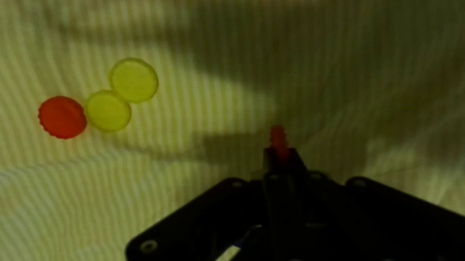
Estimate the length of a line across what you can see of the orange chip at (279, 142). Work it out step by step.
Real span ~ 1.1 cm
Endpoints: (270, 144), (288, 142)
Apparent span = sqrt((288 - 270)**2 + (144 - 142)**2) = 18 px
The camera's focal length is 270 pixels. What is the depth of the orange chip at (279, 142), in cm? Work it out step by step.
Distance = focal length * real span / apparent span = 270 * 1.1 / 18 = 16.5 cm
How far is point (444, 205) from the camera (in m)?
0.221
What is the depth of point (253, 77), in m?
0.191
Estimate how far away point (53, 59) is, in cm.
18.4
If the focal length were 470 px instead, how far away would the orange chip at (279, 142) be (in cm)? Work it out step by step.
Distance = focal length * real span / apparent span = 470 * 1.1 / 18 = 28.7 cm
